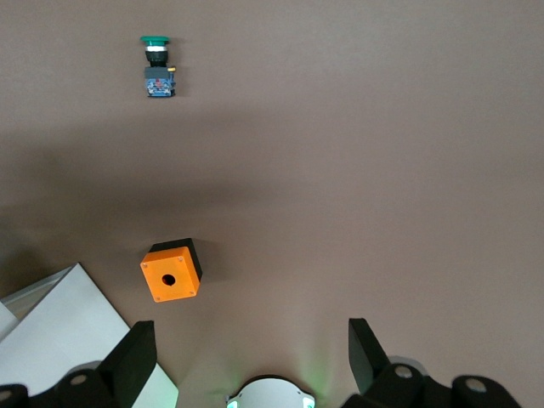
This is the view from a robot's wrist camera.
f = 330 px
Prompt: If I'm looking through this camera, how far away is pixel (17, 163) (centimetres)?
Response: around 52.4 centimetres

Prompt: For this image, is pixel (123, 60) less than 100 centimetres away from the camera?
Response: yes

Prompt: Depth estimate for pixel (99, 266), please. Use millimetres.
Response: around 597 millimetres

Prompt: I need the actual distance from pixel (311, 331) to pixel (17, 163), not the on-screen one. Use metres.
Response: around 0.600 metres

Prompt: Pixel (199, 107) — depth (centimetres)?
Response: around 49.7 centimetres

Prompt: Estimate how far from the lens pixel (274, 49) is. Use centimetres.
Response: around 46.9 centimetres

